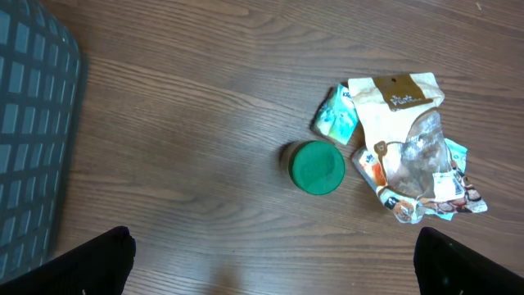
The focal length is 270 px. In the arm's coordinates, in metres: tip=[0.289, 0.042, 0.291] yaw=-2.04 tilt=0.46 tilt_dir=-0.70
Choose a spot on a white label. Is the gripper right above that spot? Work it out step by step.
White label: pixel (448, 189)
Going straight down, the gripper lands at: (238, 170)
Error right in the picture ≈ 0.281 m
Error up in the picture ≈ -0.020 m
Picture right, in the arm's axes = (cos(yaw), sin(yaw)) = (cos(-2.04), sin(-2.04)) = (-0.452, -0.892)
Picture up, in the arm's axes = (-sin(yaw), cos(yaw)) = (0.892, -0.452)
Move = error right × picture right + error up × picture up = 0.281 × (-0.452, -0.892) + (-0.020) × (0.892, -0.452) = (-0.145, -0.242) m
New position = tip + move = (0.289, 0.042) + (-0.145, -0.242) = (0.144, -0.200) m
Distance to move = √((-0.145)² + (-0.242)²) = 0.282 m
Lined up (within 0.02 m)? 0.282 ≥ 0.02, so no
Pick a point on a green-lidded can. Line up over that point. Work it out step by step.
Green-lidded can: pixel (313, 164)
Going straight down, the gripper lands at: (238, 170)
Error right in the picture ≈ 0.086 m
Error up in the picture ≈ 0.014 m
Picture right, in the arm's axes = (cos(yaw), sin(yaw)) = (cos(-2.04), sin(-2.04)) = (-0.452, -0.892)
Picture up, in the arm's axes = (-sin(yaw), cos(yaw)) = (0.892, -0.452)
Move = error right × picture right + error up × picture up = 0.086 × (-0.452, -0.892) + 0.014 × (0.892, -0.452) = (-0.026, -0.083) m
New position = tip + move = (0.289, 0.042) + (-0.026, -0.083) = (0.263, -0.041) m
Distance to move = √((-0.026)² + (-0.083)²) = 0.087 m
Lined up already (within 0.02 m)? 0.087 ≥ 0.02, so no
